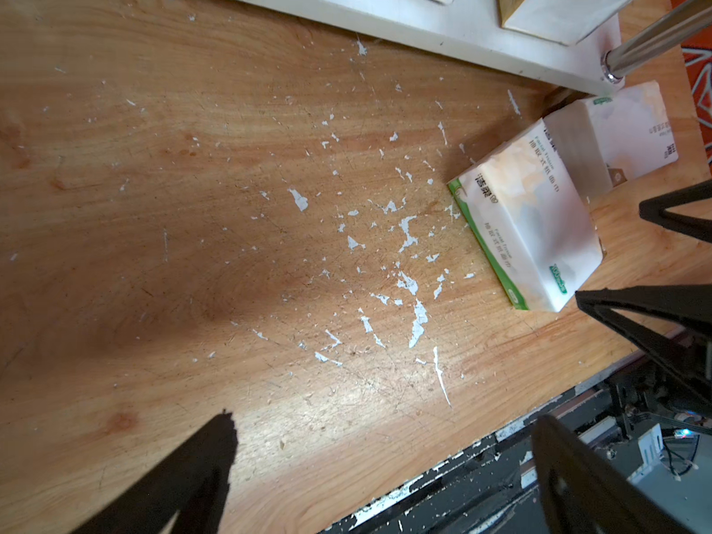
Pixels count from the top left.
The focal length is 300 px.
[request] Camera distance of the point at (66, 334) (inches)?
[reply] Depth: 7.6 in.
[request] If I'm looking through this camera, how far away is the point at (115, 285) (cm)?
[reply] 20.1 cm from the camera.
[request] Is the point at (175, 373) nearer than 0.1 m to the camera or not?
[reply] nope
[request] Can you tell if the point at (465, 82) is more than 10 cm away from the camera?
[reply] yep
